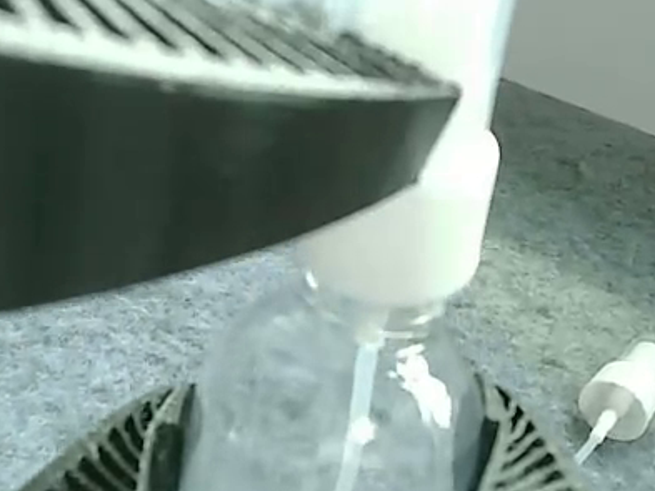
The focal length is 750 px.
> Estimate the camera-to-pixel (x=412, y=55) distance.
85 mm.
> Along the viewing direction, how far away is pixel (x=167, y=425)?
110 mm.
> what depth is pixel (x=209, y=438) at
114 mm.
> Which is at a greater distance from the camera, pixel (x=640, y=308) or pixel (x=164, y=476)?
Pixel (x=640, y=308).
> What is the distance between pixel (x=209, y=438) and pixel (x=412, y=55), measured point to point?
65 mm.
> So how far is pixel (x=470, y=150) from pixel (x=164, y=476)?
64 mm.
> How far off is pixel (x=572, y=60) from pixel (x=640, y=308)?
187 mm.
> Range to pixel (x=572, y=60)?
452 mm.
